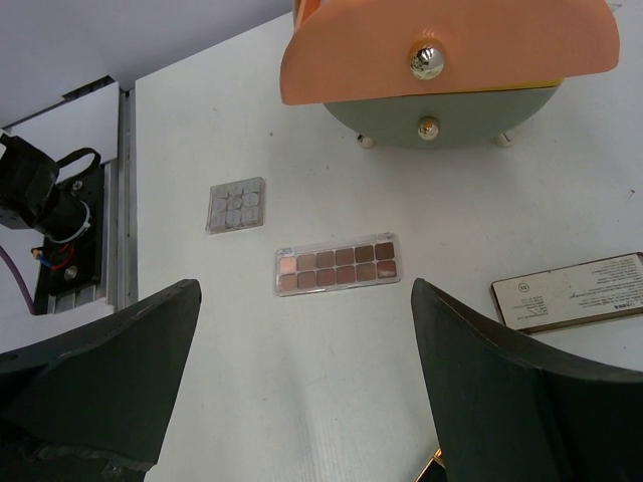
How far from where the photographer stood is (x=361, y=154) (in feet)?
1.555

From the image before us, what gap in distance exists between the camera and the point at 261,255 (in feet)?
1.468

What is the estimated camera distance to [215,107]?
58.6cm

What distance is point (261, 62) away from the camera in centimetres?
60.5

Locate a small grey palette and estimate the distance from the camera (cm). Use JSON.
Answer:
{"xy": [236, 206], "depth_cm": 47.8}

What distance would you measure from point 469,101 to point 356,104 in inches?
4.24

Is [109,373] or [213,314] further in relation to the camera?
[213,314]

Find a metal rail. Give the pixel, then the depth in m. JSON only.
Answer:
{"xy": [126, 192], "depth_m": 0.562}

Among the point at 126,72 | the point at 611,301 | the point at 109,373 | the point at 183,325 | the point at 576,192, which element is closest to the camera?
the point at 109,373

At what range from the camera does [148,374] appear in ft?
0.351

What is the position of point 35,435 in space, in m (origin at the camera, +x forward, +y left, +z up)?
(0.065, 0.048, -0.031)

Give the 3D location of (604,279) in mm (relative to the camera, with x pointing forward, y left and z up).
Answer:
(331, -241, -28)

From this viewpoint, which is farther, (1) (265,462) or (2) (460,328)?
(1) (265,462)

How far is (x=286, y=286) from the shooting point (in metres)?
0.419

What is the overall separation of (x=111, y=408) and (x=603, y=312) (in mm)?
364

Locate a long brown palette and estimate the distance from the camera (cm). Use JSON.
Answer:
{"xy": [339, 263], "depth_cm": 41.3}

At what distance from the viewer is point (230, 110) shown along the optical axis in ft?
1.880

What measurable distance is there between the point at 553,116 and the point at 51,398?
0.498 metres

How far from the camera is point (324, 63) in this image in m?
0.257

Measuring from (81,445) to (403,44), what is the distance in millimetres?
245
